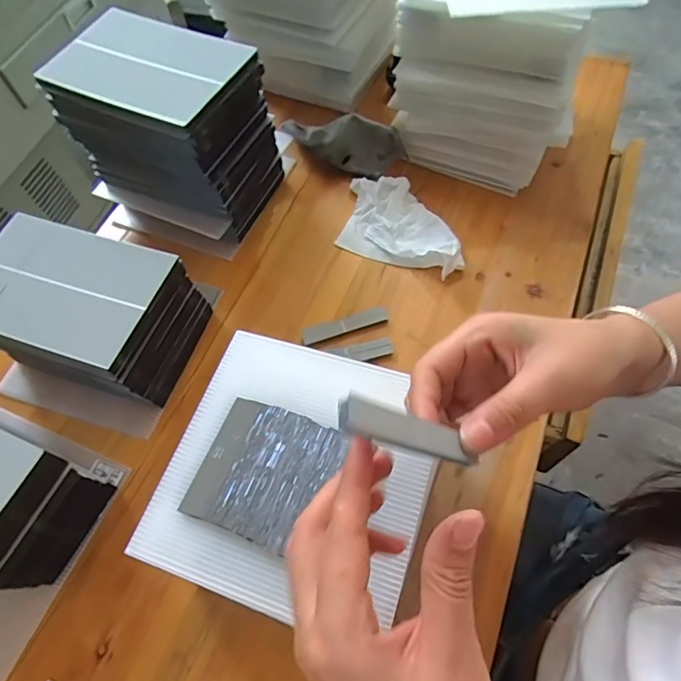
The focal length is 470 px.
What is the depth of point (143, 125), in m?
0.41
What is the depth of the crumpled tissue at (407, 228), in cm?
49.0
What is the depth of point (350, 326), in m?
0.44
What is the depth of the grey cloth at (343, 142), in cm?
53.6
